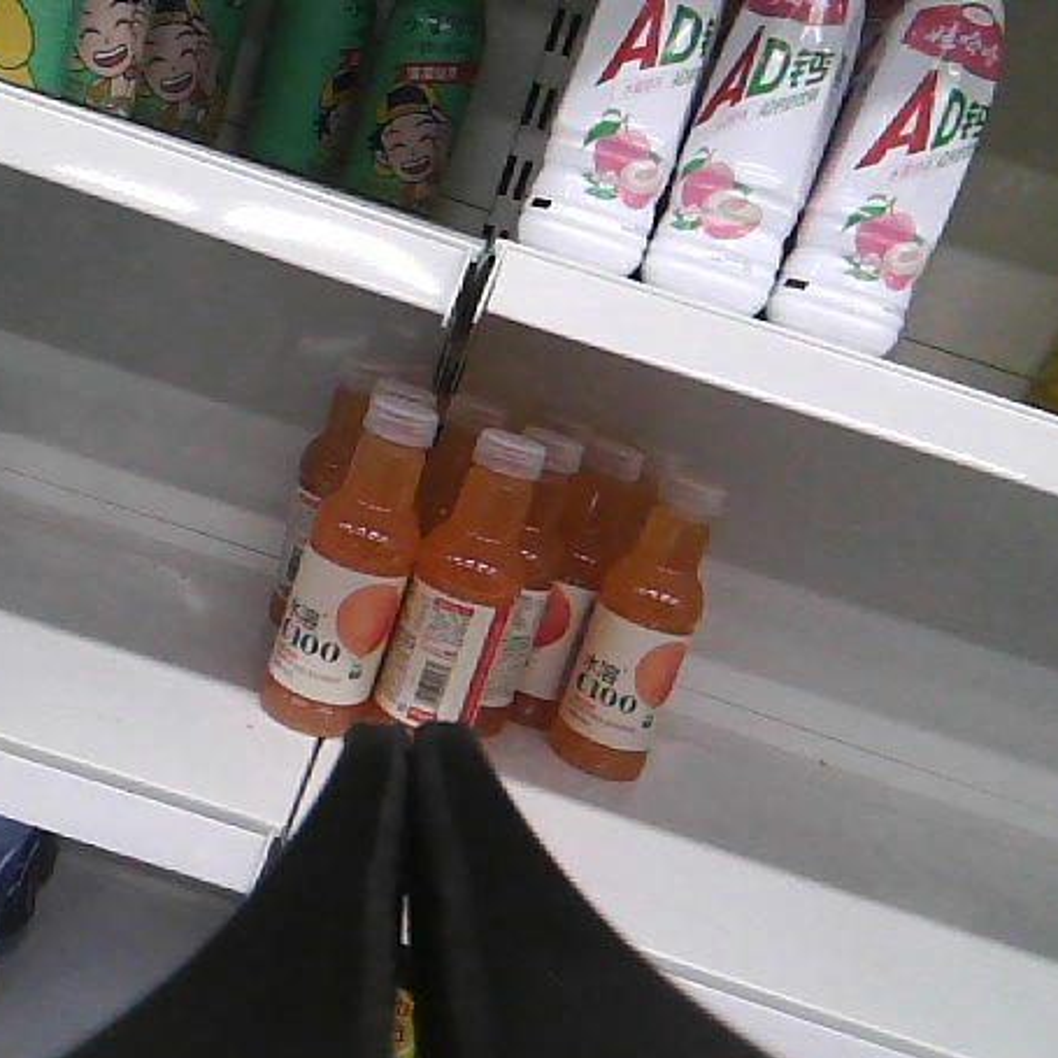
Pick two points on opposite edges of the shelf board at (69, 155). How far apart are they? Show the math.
Real size ≈ 3.2 cm
Endpoints: (60, 184), (86, 109)
Apparent size = √((86 - 60)² + (184 - 109)²) = 79 px
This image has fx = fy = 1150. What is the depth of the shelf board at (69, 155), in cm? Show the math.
Distance = focal length · real size / apparent size = 1150 · 3.2 / 79 = 46.6 cm
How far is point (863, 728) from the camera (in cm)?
87.3
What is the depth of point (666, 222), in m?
0.559
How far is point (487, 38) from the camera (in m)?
0.768
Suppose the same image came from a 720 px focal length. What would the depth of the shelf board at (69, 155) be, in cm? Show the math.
Distance = focal length · real size / apparent size = 720 · 3.2 / 79 = 29.2 cm
